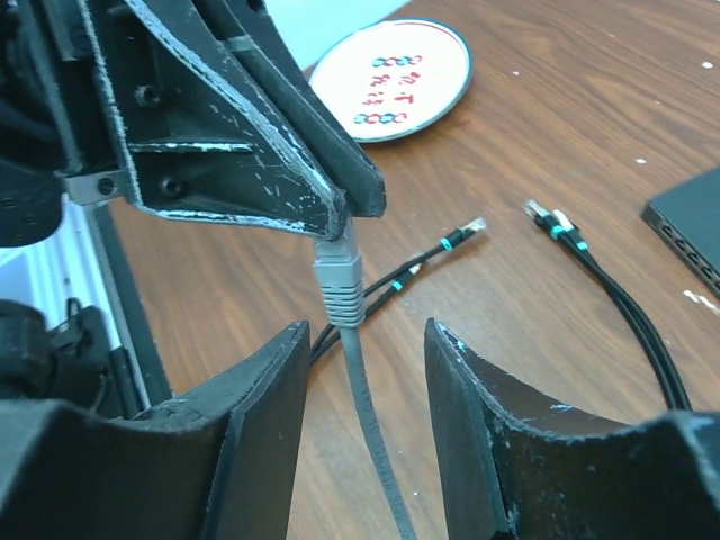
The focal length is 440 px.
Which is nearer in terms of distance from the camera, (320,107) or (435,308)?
(320,107)

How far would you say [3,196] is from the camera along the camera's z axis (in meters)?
0.207

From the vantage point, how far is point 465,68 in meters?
0.494

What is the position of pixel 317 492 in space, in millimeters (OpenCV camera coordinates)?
(-41, 174, 355)

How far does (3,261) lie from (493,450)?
0.723 m

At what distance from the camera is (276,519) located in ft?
0.322

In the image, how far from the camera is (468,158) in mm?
462

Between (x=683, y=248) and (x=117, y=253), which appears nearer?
(x=683, y=248)

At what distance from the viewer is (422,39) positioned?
21.40 inches

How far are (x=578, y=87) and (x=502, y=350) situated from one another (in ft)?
0.989

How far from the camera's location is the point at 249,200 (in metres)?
0.138

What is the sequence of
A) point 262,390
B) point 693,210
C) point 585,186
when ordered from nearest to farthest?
1. point 262,390
2. point 693,210
3. point 585,186

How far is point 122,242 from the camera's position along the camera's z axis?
545mm

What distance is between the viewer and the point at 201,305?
46.9cm

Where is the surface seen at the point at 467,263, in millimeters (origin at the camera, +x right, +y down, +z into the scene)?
(91, -12, 409)

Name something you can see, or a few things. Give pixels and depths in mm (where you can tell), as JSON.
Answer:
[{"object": "grey cable", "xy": [371, 450]}, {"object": "grey plug", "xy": [338, 276], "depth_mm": 134}, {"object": "white round disc", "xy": [395, 80], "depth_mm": 532}]

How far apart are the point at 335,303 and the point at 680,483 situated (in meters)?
0.111

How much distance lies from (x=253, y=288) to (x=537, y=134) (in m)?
0.333
